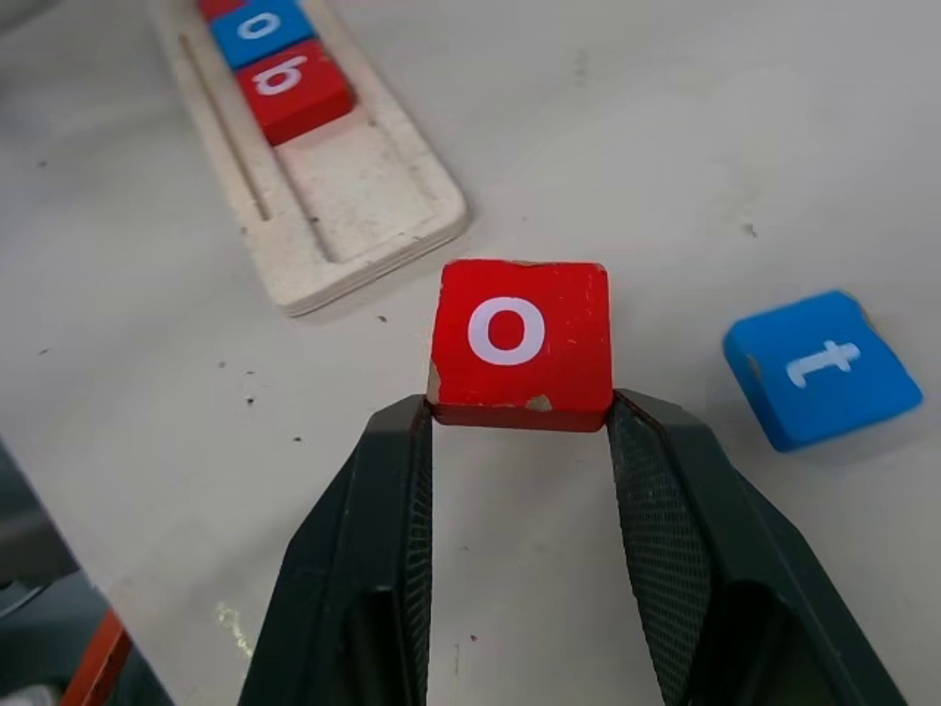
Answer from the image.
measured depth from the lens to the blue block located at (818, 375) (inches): 5.2
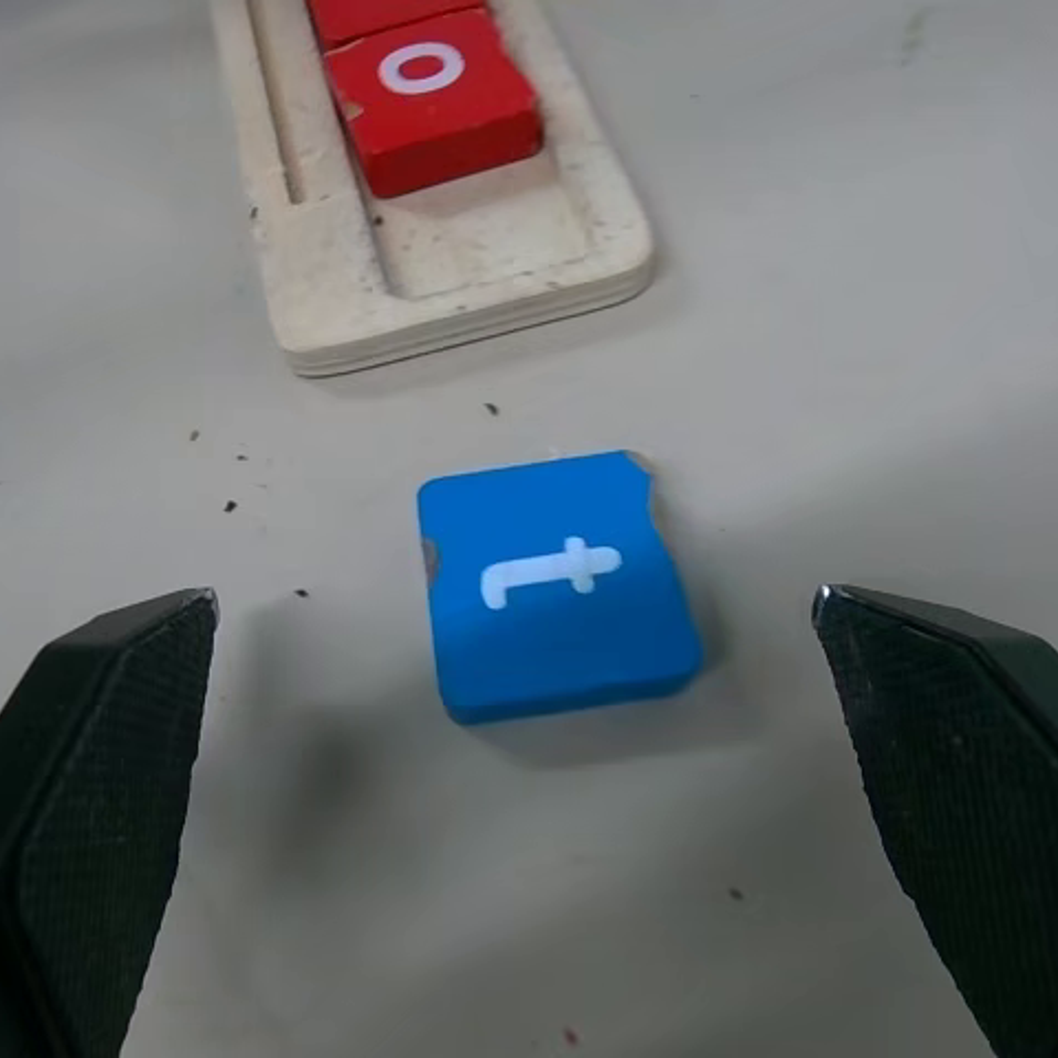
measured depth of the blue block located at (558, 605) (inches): 4.4
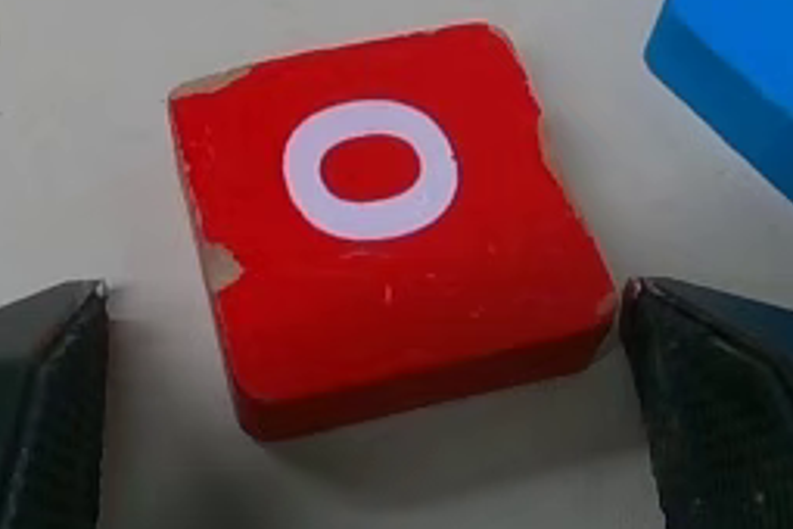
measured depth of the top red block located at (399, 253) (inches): 4.0
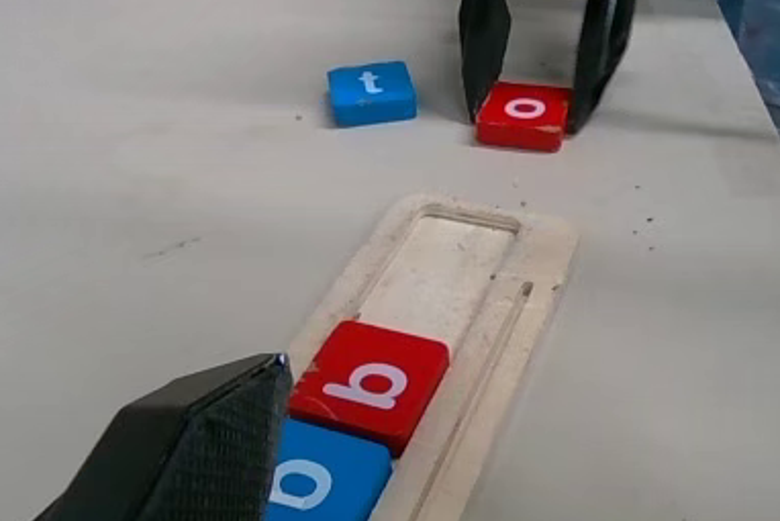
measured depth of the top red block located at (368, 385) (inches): 6.9
